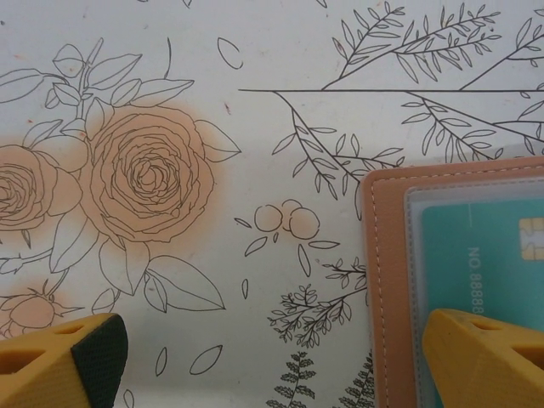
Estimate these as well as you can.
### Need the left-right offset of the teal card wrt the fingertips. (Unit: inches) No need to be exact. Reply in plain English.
Around 2 inches right.

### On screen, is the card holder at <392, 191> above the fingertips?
Yes.

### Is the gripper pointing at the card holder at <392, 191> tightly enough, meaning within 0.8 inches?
No

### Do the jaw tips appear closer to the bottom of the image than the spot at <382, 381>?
No.

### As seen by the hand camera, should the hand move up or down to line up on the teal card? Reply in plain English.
Nudge it up.

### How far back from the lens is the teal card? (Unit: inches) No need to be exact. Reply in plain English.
Its depth is about 4 inches.

